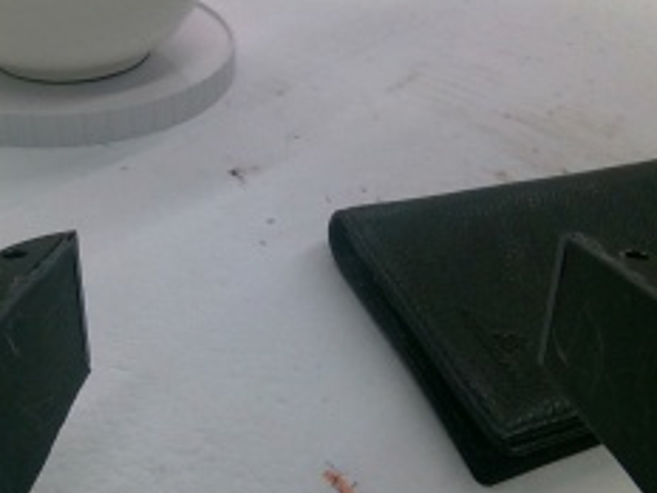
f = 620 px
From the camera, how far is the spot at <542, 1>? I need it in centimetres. 46.8 centimetres
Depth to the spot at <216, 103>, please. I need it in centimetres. 28.9 centimetres
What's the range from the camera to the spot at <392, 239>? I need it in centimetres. 19.7 centimetres
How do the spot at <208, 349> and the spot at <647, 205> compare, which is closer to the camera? The spot at <208, 349>
